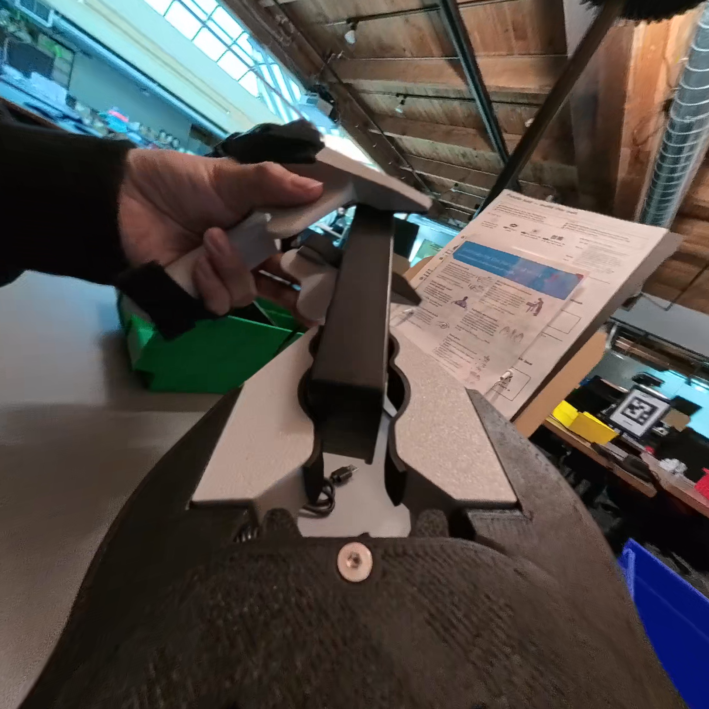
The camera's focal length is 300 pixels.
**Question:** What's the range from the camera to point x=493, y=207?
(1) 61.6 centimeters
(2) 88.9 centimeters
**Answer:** 1

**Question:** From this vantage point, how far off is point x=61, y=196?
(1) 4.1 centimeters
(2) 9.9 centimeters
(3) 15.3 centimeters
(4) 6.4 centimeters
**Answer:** 3

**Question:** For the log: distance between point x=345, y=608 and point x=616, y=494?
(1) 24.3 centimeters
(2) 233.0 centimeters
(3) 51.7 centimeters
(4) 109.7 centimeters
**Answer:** 2

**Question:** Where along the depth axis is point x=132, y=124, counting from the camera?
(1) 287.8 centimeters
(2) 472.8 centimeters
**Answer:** 2

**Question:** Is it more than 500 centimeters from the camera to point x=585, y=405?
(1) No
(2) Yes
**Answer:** 1

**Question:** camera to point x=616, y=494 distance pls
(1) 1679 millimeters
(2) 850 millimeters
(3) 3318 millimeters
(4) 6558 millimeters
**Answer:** 1

